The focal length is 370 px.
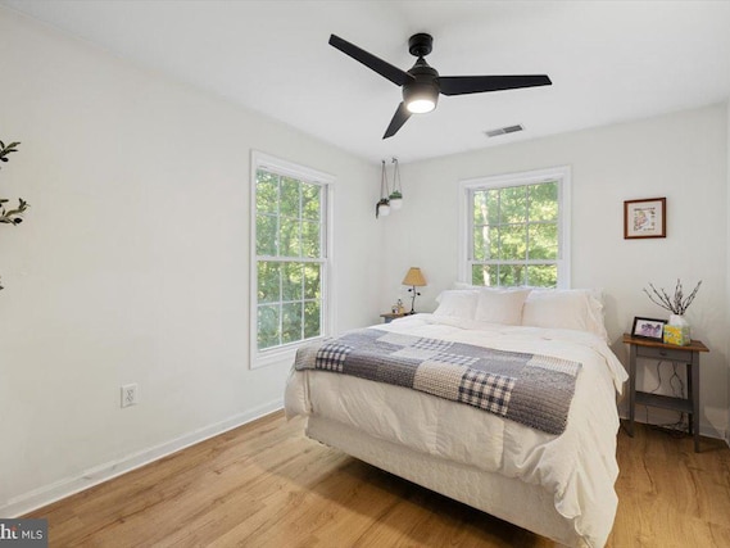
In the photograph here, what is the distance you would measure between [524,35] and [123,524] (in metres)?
3.23

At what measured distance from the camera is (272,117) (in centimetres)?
317

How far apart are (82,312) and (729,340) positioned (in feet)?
14.1

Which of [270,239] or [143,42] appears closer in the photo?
[143,42]

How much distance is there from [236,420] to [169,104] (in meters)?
2.35

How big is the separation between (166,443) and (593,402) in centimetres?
255

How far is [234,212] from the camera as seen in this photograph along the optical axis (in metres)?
2.95

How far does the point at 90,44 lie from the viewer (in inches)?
84.7

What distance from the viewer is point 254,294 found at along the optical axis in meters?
3.12

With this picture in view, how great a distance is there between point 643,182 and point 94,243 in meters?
4.01

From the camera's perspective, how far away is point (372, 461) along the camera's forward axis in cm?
205

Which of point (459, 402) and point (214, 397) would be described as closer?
point (459, 402)

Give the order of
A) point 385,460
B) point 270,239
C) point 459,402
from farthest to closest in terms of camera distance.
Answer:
point 270,239
point 385,460
point 459,402

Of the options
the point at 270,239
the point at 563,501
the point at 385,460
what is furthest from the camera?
the point at 270,239

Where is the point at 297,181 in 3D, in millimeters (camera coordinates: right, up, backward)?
(-654, 893, -3630)

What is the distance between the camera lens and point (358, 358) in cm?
208

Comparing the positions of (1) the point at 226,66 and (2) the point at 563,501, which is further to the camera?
(1) the point at 226,66

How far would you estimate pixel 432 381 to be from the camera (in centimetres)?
178

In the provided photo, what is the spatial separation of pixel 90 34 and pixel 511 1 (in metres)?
2.23

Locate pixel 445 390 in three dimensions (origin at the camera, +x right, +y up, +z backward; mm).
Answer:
(376, -541, -1728)

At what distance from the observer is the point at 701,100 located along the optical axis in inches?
108

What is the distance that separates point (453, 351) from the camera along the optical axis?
211cm

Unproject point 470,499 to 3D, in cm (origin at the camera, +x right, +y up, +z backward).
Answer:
(48, -103, -171)
